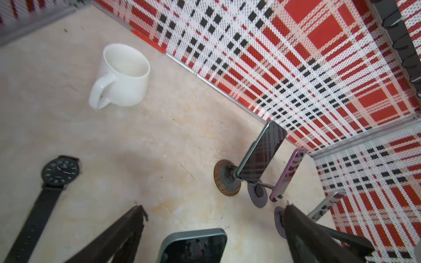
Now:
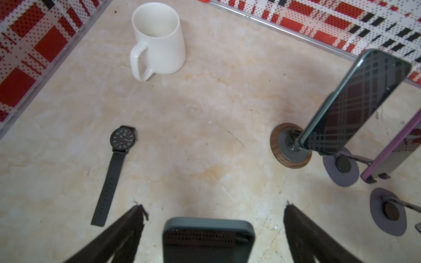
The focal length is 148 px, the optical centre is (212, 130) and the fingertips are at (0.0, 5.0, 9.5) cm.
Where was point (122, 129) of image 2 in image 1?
[61, 160]
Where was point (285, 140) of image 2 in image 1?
[224, 173]
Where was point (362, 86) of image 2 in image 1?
[264, 136]
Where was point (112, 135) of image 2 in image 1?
[45, 167]
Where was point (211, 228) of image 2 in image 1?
[201, 236]
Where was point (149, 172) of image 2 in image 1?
[93, 211]
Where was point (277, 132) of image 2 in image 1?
[218, 166]
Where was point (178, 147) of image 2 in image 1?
[132, 180]
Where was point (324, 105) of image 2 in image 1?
[250, 148]
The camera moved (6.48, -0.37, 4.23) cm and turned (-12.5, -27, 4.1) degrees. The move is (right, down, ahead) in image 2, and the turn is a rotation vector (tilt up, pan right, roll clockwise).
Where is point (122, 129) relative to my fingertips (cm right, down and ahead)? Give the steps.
Match in image 1: (61, 160)
Lens distortion: small
Without the rotation = (61, 160) rotated by (12.5, 27, -4.1) degrees = (165, 129)
Parallax in x = 165 − 122 = 43 px
Pixels from centre = 165 − 212 = -47 px
Depth = (focal length × move right − pixels from centre × move ahead) ÷ parallax = (148 × 6.48 − (-47) × 4.23) ÷ 43 = (959.04 − (-198.81)) ÷ 43 = 1157.85 ÷ 43 = 26.9 cm
Right of the camera ≈ -16.5 cm
Down from the camera ≈ 0.0 cm
Offset = (right, down, depth) − fingertips = (-16.5, 0.0, 26.9) − (0.0, 5.0, 9.5) = (-16.5, -5.0, 17.4) cm
Between the fingers? no
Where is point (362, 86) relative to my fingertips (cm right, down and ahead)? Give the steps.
Match in image 1: (264, 136)
Lens distortion: small, but non-square pixels can throw off triangulation
Depth by eye ≈ 19.5 cm
Right of the camera ≈ 19.9 cm
Down from the camera ≈ -5.4 cm
Offset = (right, down, depth) − fingertips = (19.9, -5.4, 19.5) − (0.0, 5.0, 9.5) = (19.9, -10.4, 10.0) cm
Between the fingers? no
